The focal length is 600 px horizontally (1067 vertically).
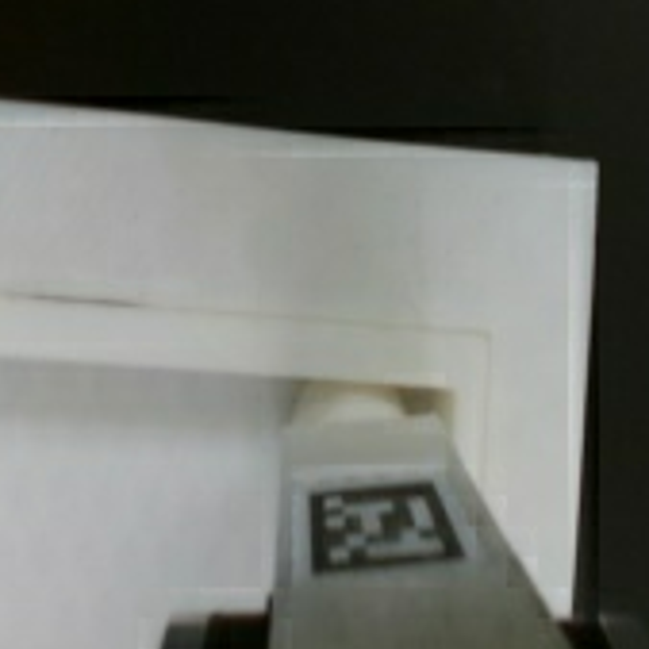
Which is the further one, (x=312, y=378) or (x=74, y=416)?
(x=74, y=416)

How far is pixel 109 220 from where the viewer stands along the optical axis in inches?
4.68

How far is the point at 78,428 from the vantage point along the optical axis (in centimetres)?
14.8

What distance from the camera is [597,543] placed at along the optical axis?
0.512 feet

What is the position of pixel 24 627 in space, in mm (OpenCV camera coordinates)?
(-73, 42, 153)

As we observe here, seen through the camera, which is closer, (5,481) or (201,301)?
(201,301)

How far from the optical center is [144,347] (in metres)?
0.121

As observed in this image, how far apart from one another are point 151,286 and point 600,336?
0.108 m

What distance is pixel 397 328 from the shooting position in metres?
0.120

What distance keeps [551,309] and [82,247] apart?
92 millimetres

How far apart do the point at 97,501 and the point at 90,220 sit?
0.048 meters

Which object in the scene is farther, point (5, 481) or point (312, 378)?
point (5, 481)

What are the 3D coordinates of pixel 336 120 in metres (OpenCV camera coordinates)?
(0.003, -0.027, 0.145)

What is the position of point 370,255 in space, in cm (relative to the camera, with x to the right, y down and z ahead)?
(0.9, -0.8, 11.9)

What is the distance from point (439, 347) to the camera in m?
0.121

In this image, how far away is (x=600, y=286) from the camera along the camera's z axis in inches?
5.88

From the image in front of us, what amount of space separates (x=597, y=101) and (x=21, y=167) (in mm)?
127

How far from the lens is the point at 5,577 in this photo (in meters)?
0.152

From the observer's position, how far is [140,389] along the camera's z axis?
147 millimetres

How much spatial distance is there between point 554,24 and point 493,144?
0.021m

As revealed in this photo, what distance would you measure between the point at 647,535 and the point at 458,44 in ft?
0.289
